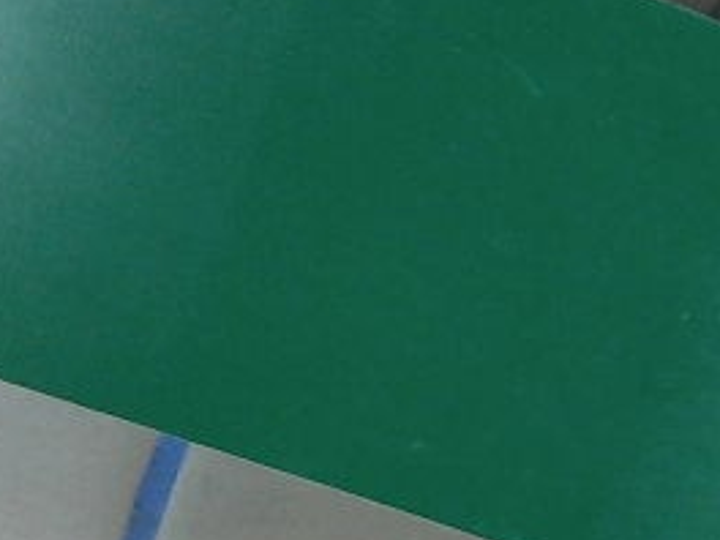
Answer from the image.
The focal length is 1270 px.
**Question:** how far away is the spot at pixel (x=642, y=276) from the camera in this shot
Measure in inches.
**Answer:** 12.7

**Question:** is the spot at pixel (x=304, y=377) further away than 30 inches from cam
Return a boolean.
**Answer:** False

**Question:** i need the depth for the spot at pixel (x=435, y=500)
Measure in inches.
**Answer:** 13.2

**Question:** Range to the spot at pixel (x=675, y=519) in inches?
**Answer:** 13.1

